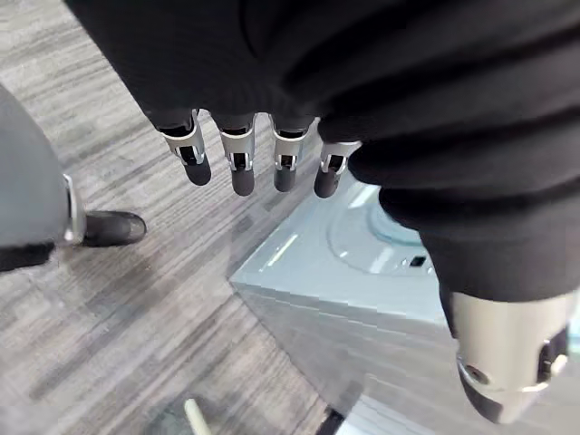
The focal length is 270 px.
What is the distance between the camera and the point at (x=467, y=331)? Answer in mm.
Approximately 121 mm.
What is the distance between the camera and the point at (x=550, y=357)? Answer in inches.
It's roughly 4.4 in from the lens.
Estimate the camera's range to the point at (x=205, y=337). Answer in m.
Roughly 0.599 m.
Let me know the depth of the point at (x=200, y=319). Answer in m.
It's about 0.596 m away.
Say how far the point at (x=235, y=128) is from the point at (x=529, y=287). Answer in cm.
Somewhere around 13.6 cm.
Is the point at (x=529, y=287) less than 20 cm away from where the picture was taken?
Yes.
